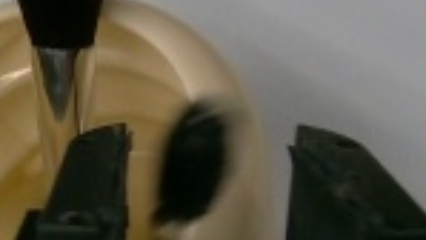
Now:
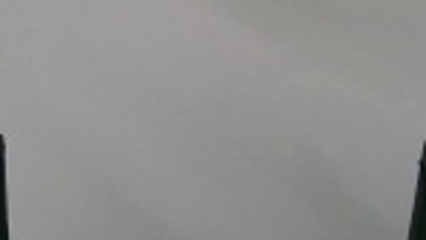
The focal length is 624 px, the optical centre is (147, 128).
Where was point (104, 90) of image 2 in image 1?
out of view
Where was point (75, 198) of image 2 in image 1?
out of view
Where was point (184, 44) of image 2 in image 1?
out of view
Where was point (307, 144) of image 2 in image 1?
out of view
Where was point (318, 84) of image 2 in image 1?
out of view
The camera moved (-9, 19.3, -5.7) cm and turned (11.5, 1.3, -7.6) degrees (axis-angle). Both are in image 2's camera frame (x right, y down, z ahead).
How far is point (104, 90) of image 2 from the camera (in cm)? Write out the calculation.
In image 1: out of view, so can't triangulate
Depth by eye ≈ 20.9 cm
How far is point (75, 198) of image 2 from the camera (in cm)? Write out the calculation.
In image 1: out of view, so can't triangulate
Depth by eye ≈ 18.4 cm
